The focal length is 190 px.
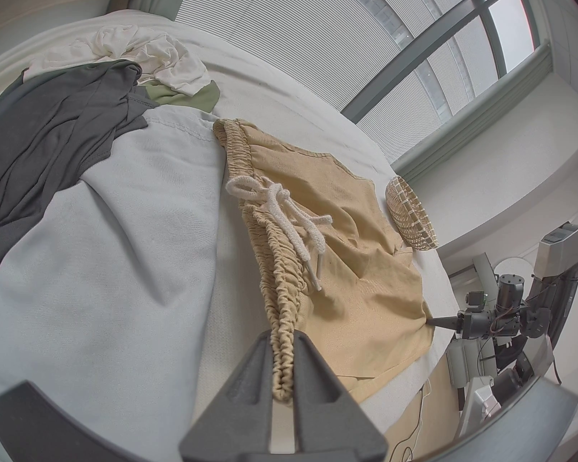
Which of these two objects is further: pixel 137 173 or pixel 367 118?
pixel 367 118

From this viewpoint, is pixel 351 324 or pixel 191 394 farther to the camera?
pixel 351 324

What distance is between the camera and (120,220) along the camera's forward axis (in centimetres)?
10.2

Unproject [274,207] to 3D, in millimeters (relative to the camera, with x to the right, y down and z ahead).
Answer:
(-11, -18, 140)

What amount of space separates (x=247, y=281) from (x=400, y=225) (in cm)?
50.9

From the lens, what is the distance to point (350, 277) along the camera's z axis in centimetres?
23.0

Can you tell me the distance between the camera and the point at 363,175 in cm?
59.7

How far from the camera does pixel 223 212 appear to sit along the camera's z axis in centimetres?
19.5

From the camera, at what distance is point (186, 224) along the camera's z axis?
0.15 meters

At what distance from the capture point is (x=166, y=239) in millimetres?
127

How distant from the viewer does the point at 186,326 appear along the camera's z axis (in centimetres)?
11.0

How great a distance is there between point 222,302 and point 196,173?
0.454ft

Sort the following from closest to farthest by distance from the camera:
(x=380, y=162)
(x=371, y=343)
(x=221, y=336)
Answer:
(x=221, y=336) → (x=371, y=343) → (x=380, y=162)

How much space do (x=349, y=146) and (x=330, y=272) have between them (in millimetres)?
629

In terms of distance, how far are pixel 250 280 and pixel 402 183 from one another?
0.69 metres

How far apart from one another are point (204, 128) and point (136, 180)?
0.449 feet

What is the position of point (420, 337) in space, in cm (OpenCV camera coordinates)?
(26.9, 21.1, 29.7)

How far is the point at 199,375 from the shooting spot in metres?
0.11

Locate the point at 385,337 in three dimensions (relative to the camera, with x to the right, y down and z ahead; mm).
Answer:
(137, 147, 221)

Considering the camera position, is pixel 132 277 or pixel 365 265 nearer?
pixel 132 277

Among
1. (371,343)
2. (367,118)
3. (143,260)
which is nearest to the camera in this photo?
(143,260)

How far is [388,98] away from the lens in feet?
3.73

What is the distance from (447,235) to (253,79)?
205.6cm
